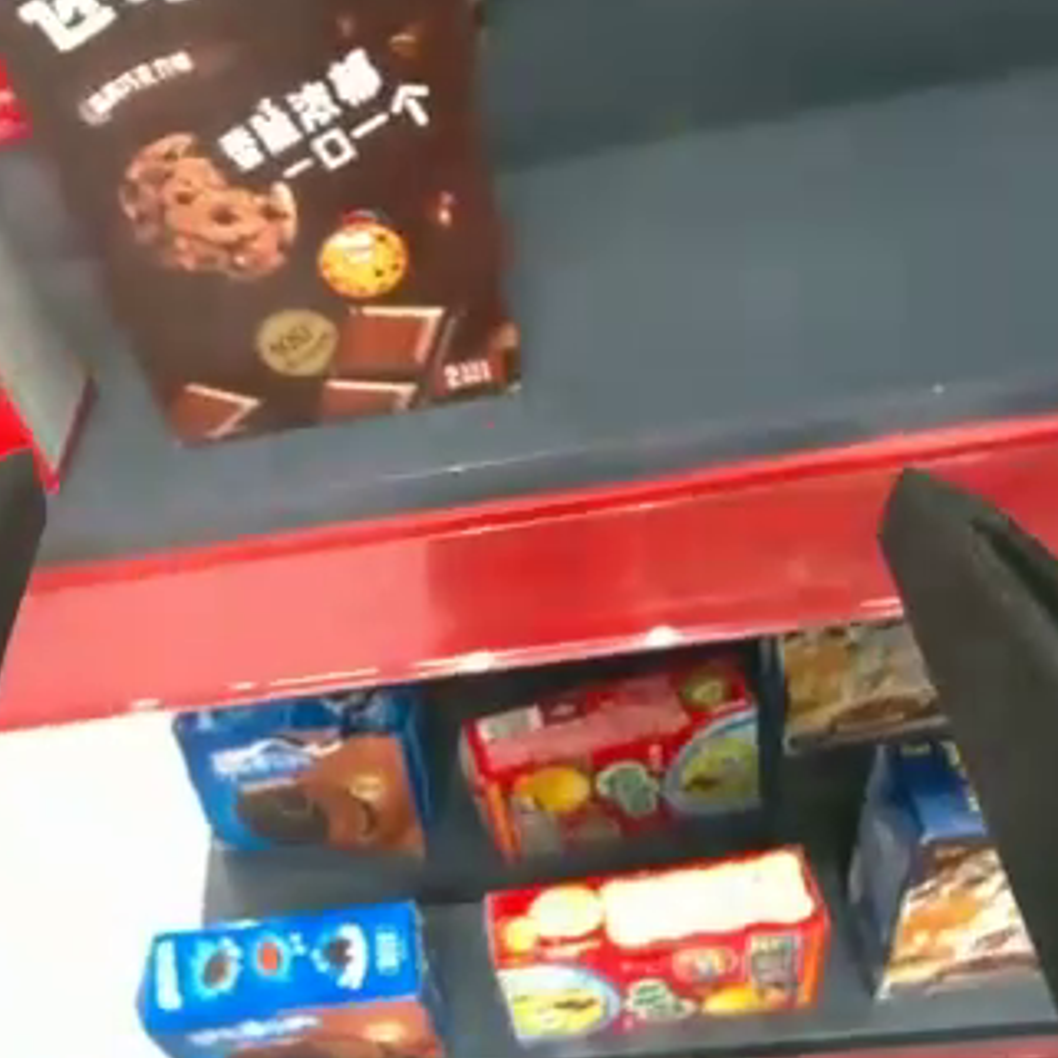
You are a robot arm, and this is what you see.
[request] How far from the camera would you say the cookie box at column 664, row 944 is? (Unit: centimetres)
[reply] Roughly 45 centimetres.
